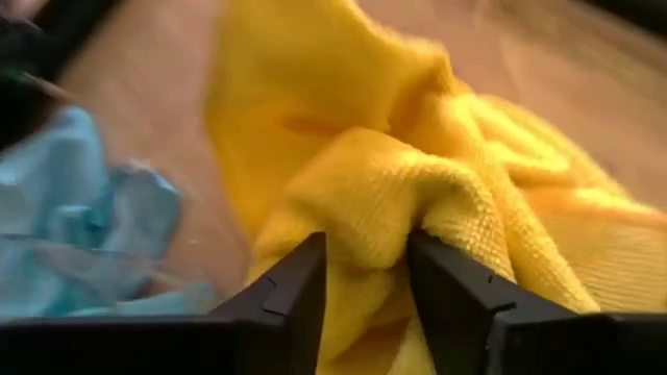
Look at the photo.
The forward distance from the fingertips along the gripper's pointing direction to the yellow towel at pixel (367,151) is 0.010 m.
From the hand camera's perspective, the yellow towel is offset from the gripper centerline by 0.029 m up.
